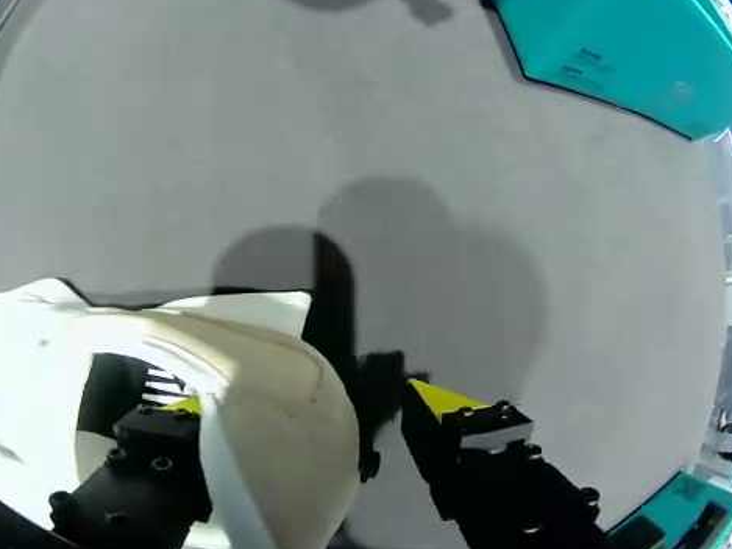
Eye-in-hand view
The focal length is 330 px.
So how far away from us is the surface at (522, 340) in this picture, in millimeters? About 174 mm
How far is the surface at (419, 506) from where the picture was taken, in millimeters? About 163 mm
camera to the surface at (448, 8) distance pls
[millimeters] About 177 mm
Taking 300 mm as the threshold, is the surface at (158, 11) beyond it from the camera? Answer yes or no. No
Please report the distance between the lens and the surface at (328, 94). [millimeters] About 163 mm
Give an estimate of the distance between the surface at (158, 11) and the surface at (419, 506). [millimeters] About 380 mm
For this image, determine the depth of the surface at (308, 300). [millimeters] About 150 mm
